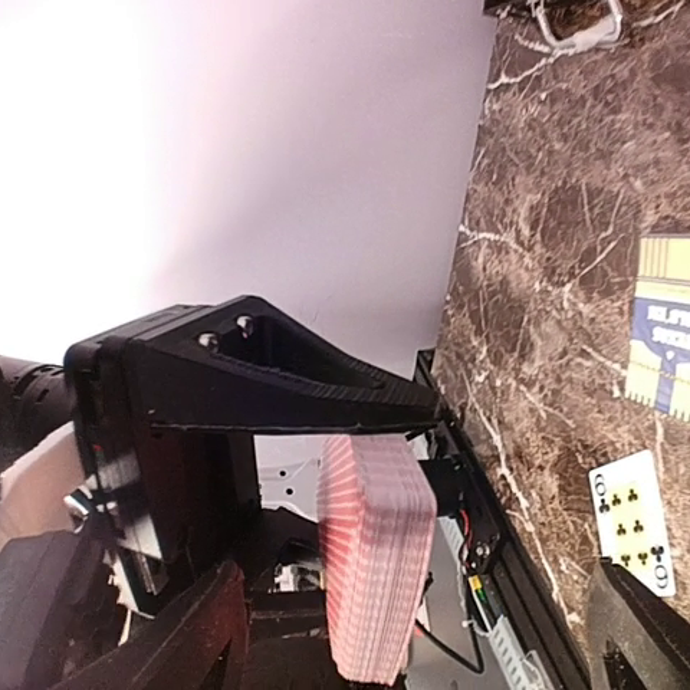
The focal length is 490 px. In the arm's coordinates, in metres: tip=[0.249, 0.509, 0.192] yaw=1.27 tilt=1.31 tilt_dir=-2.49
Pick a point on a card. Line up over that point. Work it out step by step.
Card: at (624, 485)
Where the gripper would land: (416, 595)
Offset right in the picture ≈ -0.139 m, ignoring height (the point only appears right of the landing spot because of the viewpoint)
Offset up in the picture ≈ -0.008 m, ignoring height (the point only appears above the landing spot because of the viewpoint)
Picture right, in the arm's axes = (cos(yaw), sin(yaw)) = (cos(1.27), sin(1.27)) = (0.296, 0.955)
Picture up, in the arm's axes = (-sin(yaw), cos(yaw)) = (-0.955, 0.296)
Move = offset right × picture right + offset up × picture up = -0.139 × (0.296, 0.955) + (-0.008) × (-0.955, 0.296) = (-0.034, -0.135) m
New position = tip + move = (0.249, 0.509) + (-0.034, -0.135) = (0.215, 0.374) m
Distance to move = √((-0.034)² + (-0.135)²) = 0.139 m
Already lined up (within 0.02 m)? 0.139 ≥ 0.02, so no
